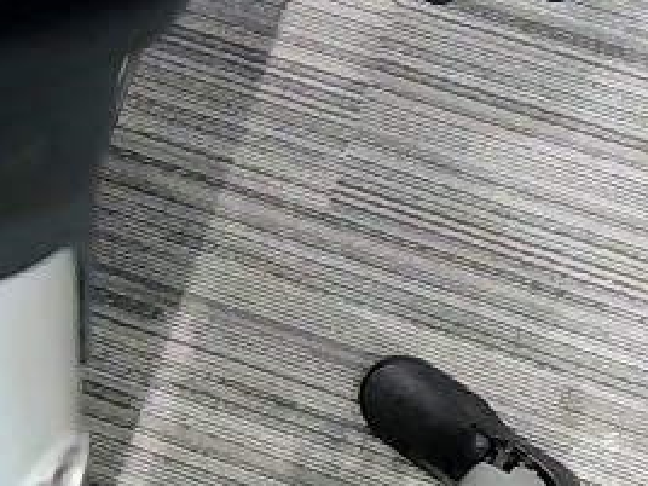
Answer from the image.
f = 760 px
1. Based on this photo, what's the distance between the spot at pixel column 537, row 380 and the spot at pixel column 47, row 441 (inches)?
20.6
2. How far away does the spot at pixel column 537, row 380 sit from the point where this was shot (inches)?
22.2
3. Does the gap between the lens and the spot at pixel column 68, row 368 exceed 1 inch? Answer yes or no.
yes
4. Is the spot at pixel column 354, row 334 at a shallower depth than the spot at pixel column 47, row 441? Answer yes or no.
no
5. Estimate the camera's range to the spot at pixel column 417, row 64. Report lengths in inches.
22.9
6. Which one is closer to the lens, the spot at pixel column 612, row 56 or the spot at pixel column 47, row 247, in this image?
spot at pixel column 47, row 247
